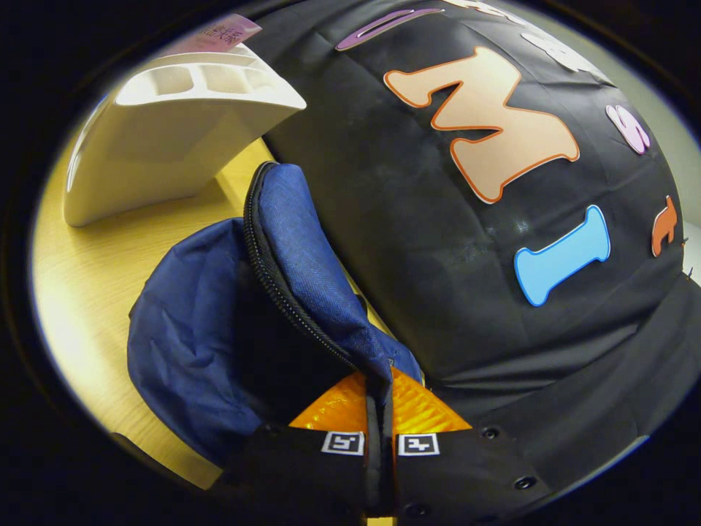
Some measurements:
Question: From this vantage point, how far off is the spot at column 280, row 264?
Answer: 112 mm

Question: Can you tell how far the spot at column 429, row 322 is from the camera?
Answer: 487 mm

Question: What distance separates the spot at column 535, row 381 from the camera?
Answer: 440 mm

Question: In this picture, how far from the camera is the spot at column 546, row 350?
Answer: 413 mm

Question: Quick one: depth of the spot at column 296, row 114?
Answer: 431 mm

Question: Between the spot at column 535, row 381 and the spot at column 501, row 302, how far is it?
Answer: 367 mm

